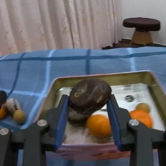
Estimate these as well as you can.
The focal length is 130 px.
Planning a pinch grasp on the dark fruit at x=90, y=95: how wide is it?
about 3.1 cm
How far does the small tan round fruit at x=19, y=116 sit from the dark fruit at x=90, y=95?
about 18.3 cm
